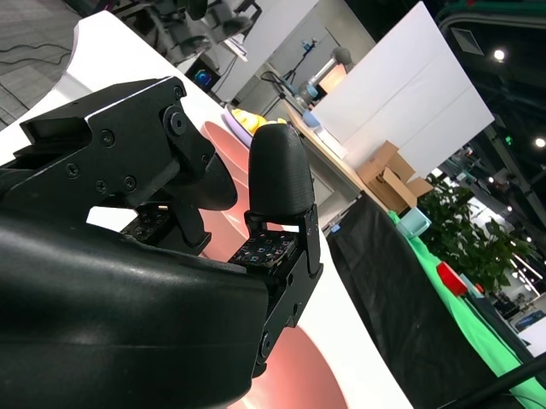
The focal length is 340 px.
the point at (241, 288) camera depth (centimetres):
8
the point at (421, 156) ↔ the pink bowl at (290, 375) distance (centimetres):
223
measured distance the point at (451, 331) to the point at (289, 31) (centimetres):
270
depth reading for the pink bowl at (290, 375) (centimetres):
28
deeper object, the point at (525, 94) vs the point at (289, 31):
point at (525, 94)
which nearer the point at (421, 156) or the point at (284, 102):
point at (284, 102)
